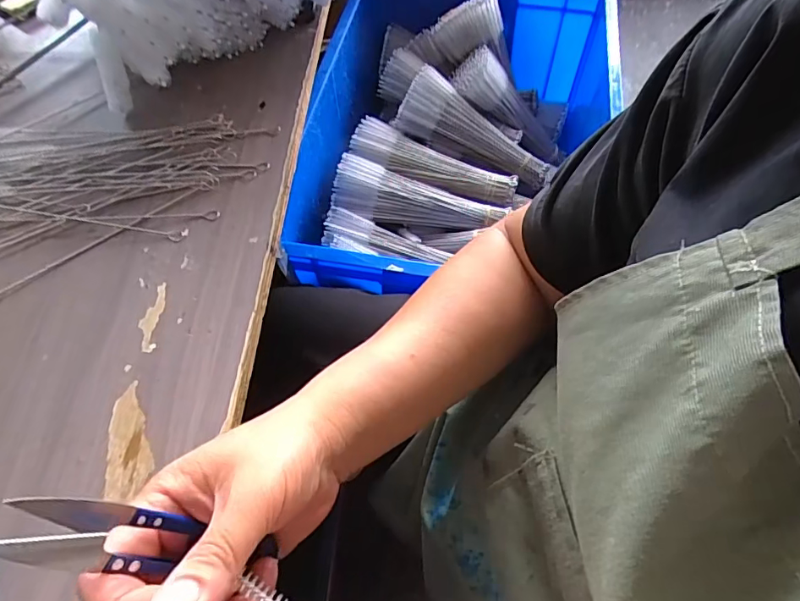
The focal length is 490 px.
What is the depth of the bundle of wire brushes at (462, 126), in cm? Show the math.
Opposite edges: (413, 76), (543, 187)
Real span ≈ 26.6 cm
Span in the image = √((543 - 413)² + (187 - 76)²) = 171 px
Depth = focal length · real span / span in the image = 490 · 26.6 / 171 = 76.2 cm
